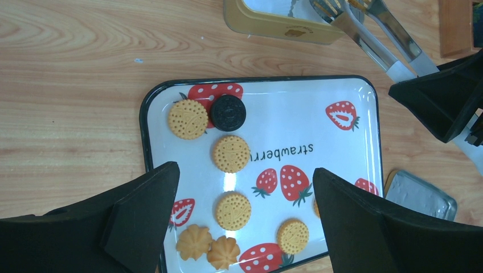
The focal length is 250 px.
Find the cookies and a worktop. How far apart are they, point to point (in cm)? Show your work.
Cookies: pixel (231, 153), depth ≈ 31.2 cm
Worktop: pixel (68, 85), depth ≈ 25.9 cm
Offset across the image ≈ 18.7 cm
Depth offset = 31.2 − 25.9 = 5.3 cm
Distance = √(offset across the image² + depth offset²) = √(18.7² + 5.3²) = 19.4 cm
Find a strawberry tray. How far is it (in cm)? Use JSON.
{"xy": [285, 114], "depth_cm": 35.0}
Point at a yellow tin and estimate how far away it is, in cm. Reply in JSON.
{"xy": [273, 25], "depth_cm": 30.5}
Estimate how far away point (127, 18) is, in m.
0.279
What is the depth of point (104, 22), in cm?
27.0
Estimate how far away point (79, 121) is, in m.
0.263
